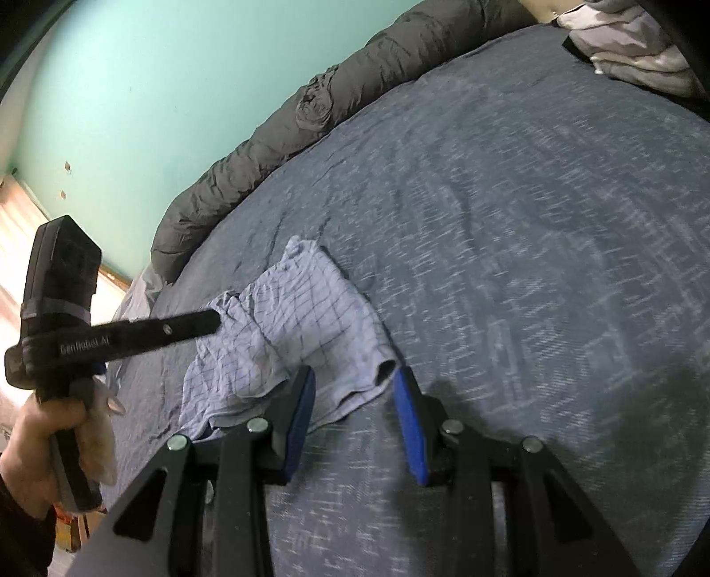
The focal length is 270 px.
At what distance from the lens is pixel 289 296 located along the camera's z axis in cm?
28.0

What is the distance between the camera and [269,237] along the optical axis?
45.5 centimetres

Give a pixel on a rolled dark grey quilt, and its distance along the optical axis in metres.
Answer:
[275,147], 0.762 metres

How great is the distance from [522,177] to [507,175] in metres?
0.015

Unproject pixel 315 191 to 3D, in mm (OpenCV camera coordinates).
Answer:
(-68, -198, 450)

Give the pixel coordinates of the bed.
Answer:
[532,221]

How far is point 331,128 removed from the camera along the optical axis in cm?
69.5

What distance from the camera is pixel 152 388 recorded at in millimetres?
492

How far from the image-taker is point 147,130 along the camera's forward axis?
88.5 cm

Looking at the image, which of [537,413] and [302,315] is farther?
[302,315]

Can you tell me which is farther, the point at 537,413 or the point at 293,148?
the point at 293,148

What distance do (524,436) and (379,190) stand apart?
0.929 feet

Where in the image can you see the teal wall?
[132,89]

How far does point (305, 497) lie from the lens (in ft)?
0.467

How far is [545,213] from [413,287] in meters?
0.108

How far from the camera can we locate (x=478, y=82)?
32.5cm

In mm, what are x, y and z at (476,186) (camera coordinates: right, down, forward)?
(103, -98, 199)

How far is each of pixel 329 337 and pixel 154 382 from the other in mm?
555

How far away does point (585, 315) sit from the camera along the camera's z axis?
9.9 cm

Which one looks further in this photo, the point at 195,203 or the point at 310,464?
the point at 195,203
